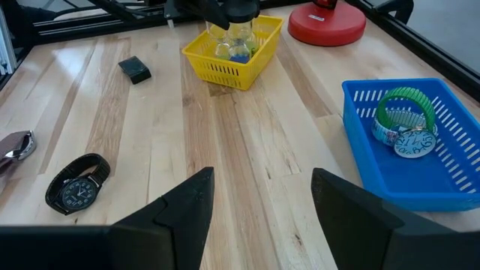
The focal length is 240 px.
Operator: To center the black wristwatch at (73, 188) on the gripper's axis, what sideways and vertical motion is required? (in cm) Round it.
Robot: left 18 cm and down 8 cm
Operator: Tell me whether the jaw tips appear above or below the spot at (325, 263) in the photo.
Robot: above
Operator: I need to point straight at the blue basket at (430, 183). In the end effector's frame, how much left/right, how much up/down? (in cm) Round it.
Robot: right 19 cm and down 8 cm
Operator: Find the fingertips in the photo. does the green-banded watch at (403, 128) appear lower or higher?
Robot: higher
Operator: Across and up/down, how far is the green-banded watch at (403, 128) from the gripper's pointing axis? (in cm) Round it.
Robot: right 18 cm and down 3 cm
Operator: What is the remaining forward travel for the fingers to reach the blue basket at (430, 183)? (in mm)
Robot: 126 mm
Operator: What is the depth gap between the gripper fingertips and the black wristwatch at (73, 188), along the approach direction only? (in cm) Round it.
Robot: 12 cm
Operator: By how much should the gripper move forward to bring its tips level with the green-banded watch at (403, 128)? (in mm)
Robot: 166 mm
